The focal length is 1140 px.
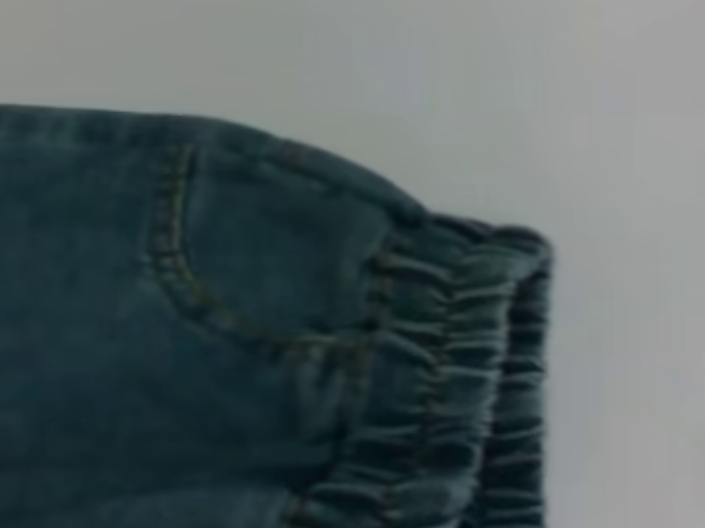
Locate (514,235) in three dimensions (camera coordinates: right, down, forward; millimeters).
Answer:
(50, -9, 353)

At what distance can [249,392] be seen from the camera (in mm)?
345

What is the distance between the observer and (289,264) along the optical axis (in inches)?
14.39

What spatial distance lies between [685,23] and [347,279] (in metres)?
0.158

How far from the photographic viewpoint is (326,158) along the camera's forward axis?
0.382 meters

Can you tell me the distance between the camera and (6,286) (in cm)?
38.0

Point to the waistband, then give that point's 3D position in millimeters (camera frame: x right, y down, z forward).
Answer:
[455, 453], at (28, 51, 314)

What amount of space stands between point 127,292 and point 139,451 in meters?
0.056

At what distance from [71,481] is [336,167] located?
0.436 ft

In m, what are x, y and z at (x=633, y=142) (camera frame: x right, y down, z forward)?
(0.093, -0.040, 0.384)

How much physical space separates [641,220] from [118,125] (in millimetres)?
184

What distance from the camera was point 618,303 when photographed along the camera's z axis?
35.5 cm

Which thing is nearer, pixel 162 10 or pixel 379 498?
pixel 379 498

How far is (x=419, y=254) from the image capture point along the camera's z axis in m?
0.345

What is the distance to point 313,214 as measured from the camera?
37.2cm

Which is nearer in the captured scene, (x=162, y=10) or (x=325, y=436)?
(x=325, y=436)

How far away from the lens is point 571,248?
36.7cm
